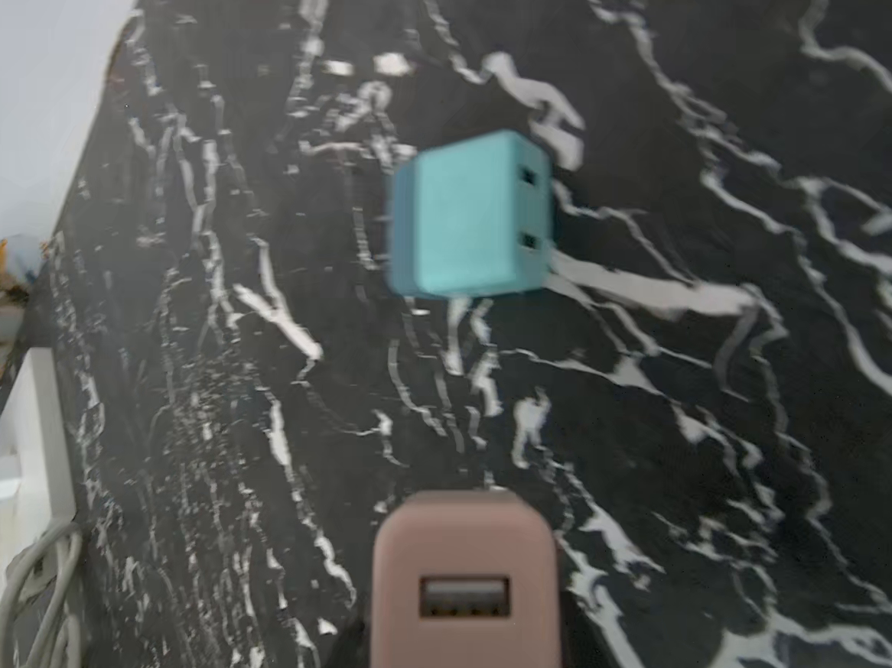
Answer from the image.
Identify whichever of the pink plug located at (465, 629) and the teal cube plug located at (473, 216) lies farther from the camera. teal cube plug
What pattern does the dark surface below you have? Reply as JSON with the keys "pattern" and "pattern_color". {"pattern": "marble-like veins", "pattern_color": "white"}
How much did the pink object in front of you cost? Can't tell from a photo.
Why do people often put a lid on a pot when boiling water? A lid traps heat and steam, so the water boils faster.
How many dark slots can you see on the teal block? Two slots.
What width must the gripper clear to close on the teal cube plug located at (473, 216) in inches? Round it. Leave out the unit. 2
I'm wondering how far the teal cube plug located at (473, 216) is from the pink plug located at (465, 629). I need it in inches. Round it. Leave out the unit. 4
